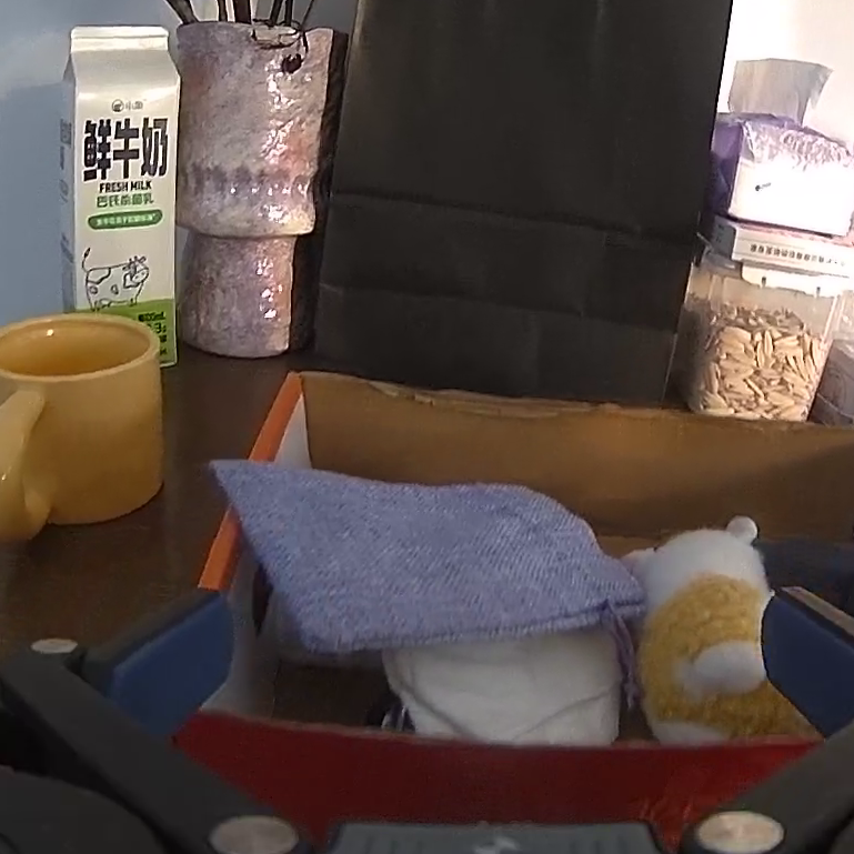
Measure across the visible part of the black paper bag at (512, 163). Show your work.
Physical size: about 25.6 cm
Endpoints: (335, 134), (710, 196)
Size in pixels = sqrt((710 - 335)^2 + (196 - 134)^2) = 380 px
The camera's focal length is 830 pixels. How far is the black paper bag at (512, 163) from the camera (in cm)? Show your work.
Depth = focal length * physical size / size in pixels = 830 * 25.6 / 380 = 55.9 cm
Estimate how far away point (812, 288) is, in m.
0.546
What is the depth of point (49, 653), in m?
0.087
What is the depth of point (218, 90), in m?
0.503
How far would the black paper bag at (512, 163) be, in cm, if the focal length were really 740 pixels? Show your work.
Depth = focal length * physical size / size in pixels = 740 * 25.6 / 380 = 49.9 cm
